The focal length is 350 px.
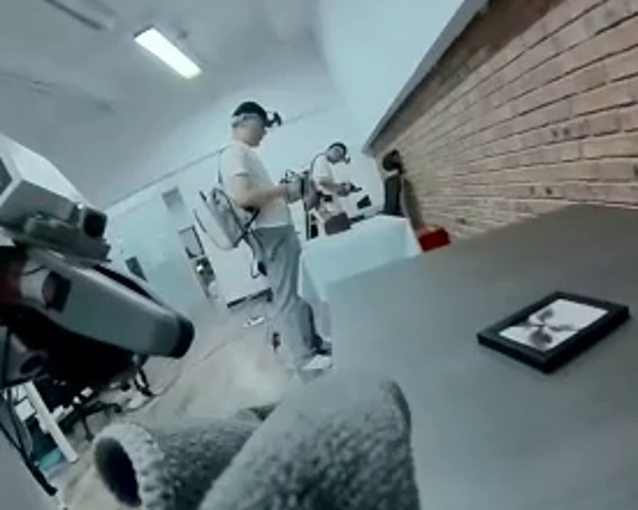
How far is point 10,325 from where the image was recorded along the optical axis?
163 mm

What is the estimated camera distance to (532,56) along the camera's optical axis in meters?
1.013

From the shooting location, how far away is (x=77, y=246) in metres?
0.201

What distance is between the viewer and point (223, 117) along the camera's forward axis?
16.100 feet

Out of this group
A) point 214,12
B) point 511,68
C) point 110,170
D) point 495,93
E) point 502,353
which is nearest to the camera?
point 502,353

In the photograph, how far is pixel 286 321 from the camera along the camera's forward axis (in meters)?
2.356

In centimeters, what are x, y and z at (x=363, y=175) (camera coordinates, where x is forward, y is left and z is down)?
(477.4, -58.9, -107.5)

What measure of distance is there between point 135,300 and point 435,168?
251.8 centimetres

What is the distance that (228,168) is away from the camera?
2291 millimetres

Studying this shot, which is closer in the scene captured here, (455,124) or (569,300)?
(569,300)

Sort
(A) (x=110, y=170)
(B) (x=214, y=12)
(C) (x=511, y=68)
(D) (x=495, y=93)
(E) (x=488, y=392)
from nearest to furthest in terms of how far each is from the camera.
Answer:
1. (E) (x=488, y=392)
2. (C) (x=511, y=68)
3. (D) (x=495, y=93)
4. (B) (x=214, y=12)
5. (A) (x=110, y=170)

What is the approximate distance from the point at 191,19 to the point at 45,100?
7.479 ft

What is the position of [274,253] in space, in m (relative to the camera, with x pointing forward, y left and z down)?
(2.297, 0.286, -0.012)

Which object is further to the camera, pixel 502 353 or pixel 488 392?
pixel 502 353

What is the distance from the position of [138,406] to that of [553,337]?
125.62 inches

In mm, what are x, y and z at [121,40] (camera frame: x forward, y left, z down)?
(3563, 2184, -2604)

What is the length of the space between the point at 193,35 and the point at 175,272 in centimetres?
325.4

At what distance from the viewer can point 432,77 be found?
1.907 m

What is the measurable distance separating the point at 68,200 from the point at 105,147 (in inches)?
229.49

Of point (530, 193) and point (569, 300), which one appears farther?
point (530, 193)

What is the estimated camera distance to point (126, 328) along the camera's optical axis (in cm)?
16.0

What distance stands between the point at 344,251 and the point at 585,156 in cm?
126.9

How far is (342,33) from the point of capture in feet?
9.984
